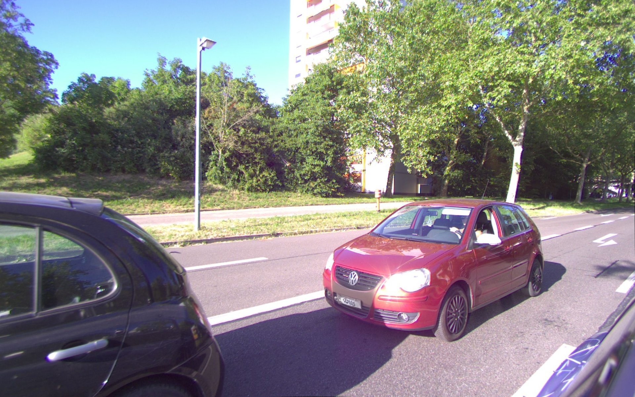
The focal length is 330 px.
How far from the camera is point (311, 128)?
971 inches

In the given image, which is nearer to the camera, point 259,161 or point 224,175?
point 224,175

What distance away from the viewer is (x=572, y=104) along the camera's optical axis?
2578cm

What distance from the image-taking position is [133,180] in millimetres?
18950

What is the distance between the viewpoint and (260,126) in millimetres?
25428

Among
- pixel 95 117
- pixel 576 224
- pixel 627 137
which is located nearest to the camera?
pixel 576 224

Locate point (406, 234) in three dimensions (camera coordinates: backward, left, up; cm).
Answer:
(-513, -146, -60)

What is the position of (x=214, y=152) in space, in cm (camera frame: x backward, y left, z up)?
(-2102, 634, 262)

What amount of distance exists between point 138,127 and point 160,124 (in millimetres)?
1437

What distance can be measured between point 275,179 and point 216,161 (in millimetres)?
4160

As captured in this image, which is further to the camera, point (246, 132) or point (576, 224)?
point (246, 132)

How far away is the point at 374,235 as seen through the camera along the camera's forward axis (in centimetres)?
442

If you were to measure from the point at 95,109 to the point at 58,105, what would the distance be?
435 cm

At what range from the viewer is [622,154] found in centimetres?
4745

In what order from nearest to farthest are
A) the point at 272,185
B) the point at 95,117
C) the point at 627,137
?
the point at 95,117 → the point at 272,185 → the point at 627,137

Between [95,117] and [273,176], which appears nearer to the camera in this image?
[95,117]

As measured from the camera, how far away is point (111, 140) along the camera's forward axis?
19529 millimetres

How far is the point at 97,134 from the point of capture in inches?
733

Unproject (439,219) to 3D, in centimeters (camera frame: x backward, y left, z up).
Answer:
(-544, -209, -40)

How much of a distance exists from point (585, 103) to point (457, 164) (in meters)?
19.5

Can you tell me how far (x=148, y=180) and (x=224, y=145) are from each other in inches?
198

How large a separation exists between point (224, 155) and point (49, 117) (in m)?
10.3

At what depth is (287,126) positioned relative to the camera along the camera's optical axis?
2544 cm
